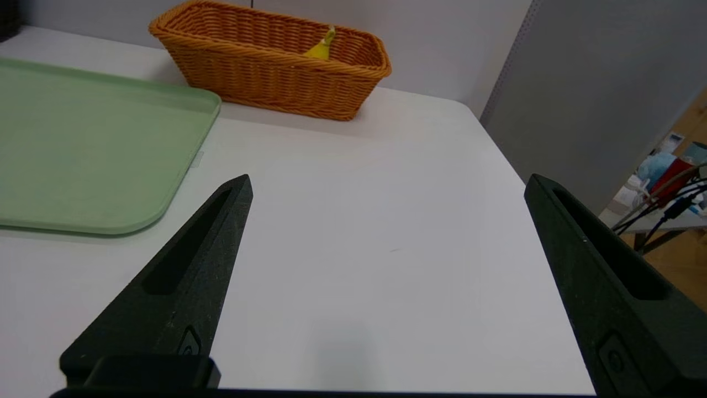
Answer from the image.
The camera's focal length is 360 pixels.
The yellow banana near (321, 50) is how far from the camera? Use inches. It's about 20.5 in away.
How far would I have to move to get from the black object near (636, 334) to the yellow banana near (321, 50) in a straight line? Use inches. About 20.6 in.
